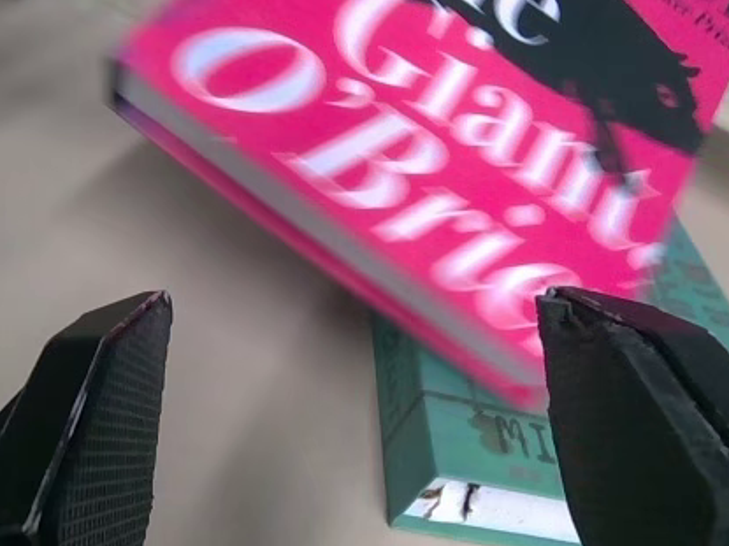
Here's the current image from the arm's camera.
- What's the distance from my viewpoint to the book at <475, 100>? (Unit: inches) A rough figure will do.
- 8in
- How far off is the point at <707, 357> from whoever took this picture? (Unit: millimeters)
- 77mm
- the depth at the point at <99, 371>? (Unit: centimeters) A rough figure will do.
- 7cm
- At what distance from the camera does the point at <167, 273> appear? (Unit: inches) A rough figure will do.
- 10in
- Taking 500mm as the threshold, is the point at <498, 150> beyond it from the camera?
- no
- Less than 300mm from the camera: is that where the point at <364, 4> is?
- yes
